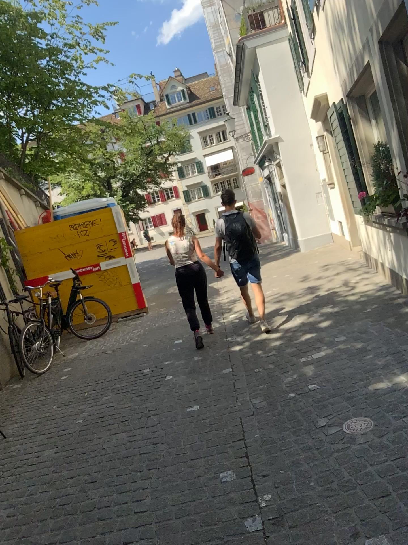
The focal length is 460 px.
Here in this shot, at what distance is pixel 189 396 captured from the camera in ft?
13.1

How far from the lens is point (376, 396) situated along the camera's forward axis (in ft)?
9.92

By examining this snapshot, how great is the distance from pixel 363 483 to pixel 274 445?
2.21 feet

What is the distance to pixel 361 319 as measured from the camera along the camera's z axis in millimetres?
4703

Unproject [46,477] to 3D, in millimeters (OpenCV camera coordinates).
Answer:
(-1073, 1396, 3098)

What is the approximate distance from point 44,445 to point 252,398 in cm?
170

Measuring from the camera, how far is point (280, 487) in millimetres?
2387

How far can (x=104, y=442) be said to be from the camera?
3.43 meters

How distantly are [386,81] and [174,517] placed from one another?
3658 mm

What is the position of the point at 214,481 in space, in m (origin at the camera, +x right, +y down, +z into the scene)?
(0.06, 1.20, 2.60)

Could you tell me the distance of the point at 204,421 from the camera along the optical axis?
11.2ft

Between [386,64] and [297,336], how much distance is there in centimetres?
268

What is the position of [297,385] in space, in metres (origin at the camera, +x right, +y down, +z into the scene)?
(0.73, 0.90, 3.58)

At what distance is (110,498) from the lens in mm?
2674

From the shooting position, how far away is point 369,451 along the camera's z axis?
8.09 feet

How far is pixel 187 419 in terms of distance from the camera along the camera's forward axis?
3525mm
